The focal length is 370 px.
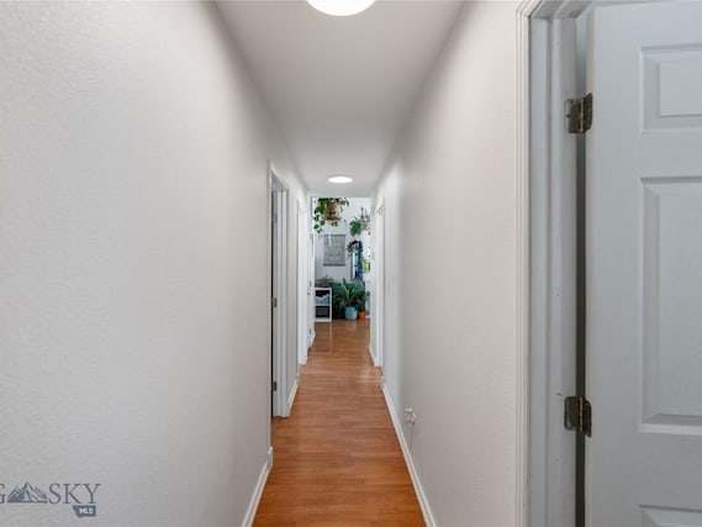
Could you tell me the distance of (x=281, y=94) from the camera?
2298 mm

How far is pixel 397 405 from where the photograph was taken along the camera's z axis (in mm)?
3084

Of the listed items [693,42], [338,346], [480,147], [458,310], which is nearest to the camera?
[693,42]

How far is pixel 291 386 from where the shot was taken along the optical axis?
368 cm

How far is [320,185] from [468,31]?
3.64 meters

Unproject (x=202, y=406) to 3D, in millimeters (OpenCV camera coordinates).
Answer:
(-534, 515, 1326)

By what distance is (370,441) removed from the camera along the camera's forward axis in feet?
9.50

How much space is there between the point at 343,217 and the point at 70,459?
29.3 ft

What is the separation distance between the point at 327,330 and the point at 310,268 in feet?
7.41

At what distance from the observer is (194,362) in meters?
1.25

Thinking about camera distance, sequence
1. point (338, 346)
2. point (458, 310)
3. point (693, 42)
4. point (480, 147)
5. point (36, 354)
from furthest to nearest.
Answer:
point (338, 346), point (458, 310), point (480, 147), point (693, 42), point (36, 354)

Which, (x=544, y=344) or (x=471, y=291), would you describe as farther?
(x=471, y=291)

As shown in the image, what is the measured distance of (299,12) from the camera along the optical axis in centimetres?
151

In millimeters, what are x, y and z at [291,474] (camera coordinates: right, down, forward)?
(-390, 1386, 2428)

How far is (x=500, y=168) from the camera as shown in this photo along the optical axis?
1.14 meters

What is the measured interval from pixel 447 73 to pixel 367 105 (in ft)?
2.72

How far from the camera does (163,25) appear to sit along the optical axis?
1.02 metres

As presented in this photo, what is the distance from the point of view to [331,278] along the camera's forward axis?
932cm

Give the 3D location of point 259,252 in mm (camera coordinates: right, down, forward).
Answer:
(-560, -68, 2259)

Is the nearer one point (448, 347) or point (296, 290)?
point (448, 347)

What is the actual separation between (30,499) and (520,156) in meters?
1.24

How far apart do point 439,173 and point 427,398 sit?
4.01 ft

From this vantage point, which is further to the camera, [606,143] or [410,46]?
[410,46]
